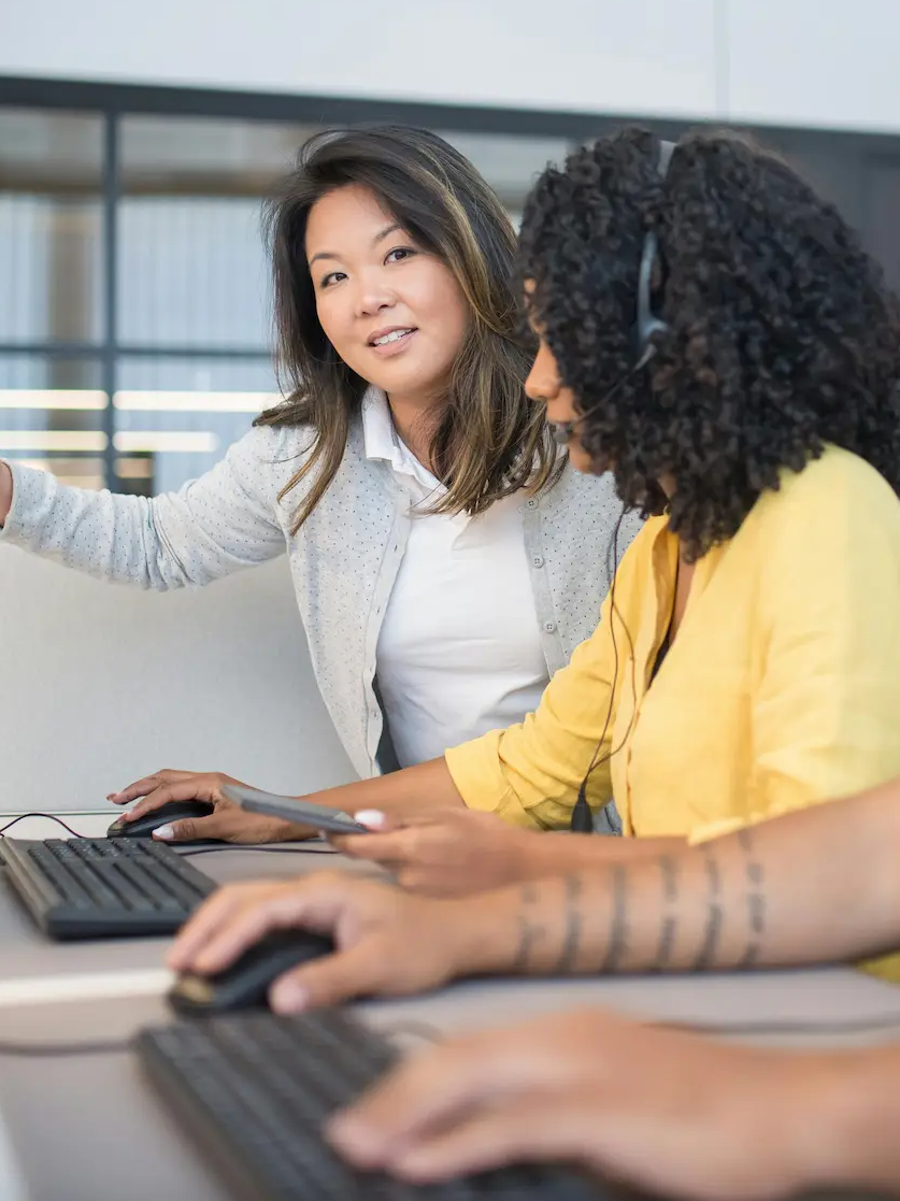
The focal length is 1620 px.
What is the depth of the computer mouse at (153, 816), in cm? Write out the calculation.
Edge pixels: (109, 836), (207, 802)
Actual size ≈ 9.6 cm
Size in pixels = √((207 − 109)² + (836 − 802)²) = 104 px
Distance = focal length × actual size / size in pixels = 1620 × 9.6 / 104 = 149.5 cm
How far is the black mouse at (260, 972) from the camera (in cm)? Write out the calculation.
Edge pixels: (174, 1011), (332, 938)
Actual size ≈ 8.6 cm
Size in pixels = √((332 − 174)² + (1011 − 938)²) = 174 px
Distance = focal length × actual size / size in pixels = 1620 × 8.6 / 174 = 80.1 cm
